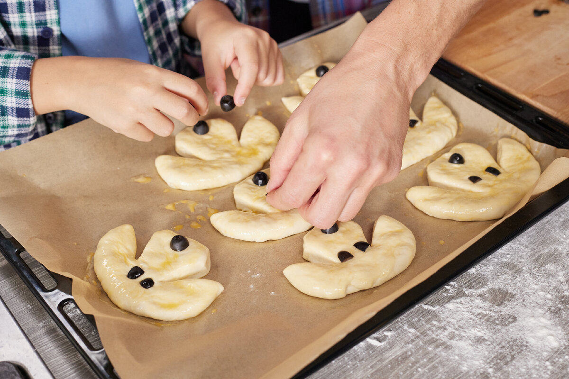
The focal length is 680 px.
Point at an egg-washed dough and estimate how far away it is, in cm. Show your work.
Position in the image: (481, 193)
Edge pixels: (409, 200), (538, 164)
Size in the image = √((538 − 409)² + (200 − 164)²) = 134 px
Actual size ≈ 11.5 cm
Depth = focal length × actual size ÷ size in the image = 680 × 11.5 ÷ 134 = 58.4 cm
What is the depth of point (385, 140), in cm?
46.0
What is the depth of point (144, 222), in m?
0.569
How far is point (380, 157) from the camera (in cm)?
45.8
